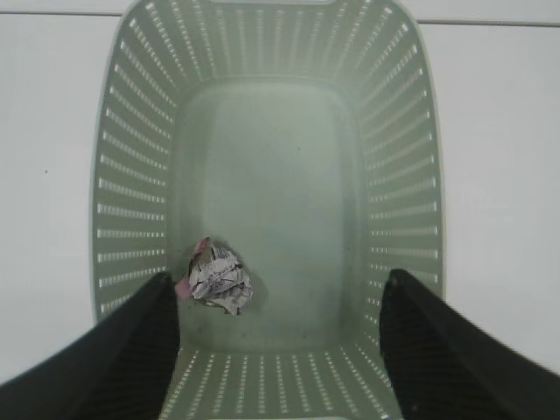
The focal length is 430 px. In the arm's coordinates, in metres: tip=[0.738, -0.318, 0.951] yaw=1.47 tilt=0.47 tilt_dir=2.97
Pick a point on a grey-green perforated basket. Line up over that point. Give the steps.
Grey-green perforated basket: pixel (269, 127)
Going straight down, the gripper lands at: (264, 243)
Error right in the picture ~ 0.003 m
Error up in the picture ~ 0.078 m
Picture right, in the arm's axes = (cos(yaw), sin(yaw)) = (cos(1.47), sin(1.47)) = (0.101, 0.995)
Picture up, in the arm's axes = (-sin(yaw), cos(yaw)) = (-0.995, 0.101)
Move = error right * picture right + error up * picture up = 0.003 * (0.101, 0.995) + 0.078 * (-0.995, 0.101) = (-0.077, 0.011) m
Goal = tip + move = (0.738, -0.318) + (-0.077, 0.011) = (0.661, -0.307) m
Length of the move = sqrt((-0.077)**2 + 0.011**2) = 0.078 m
Lined up already (within 0.02 m)? 0.078 >= 0.02, so no
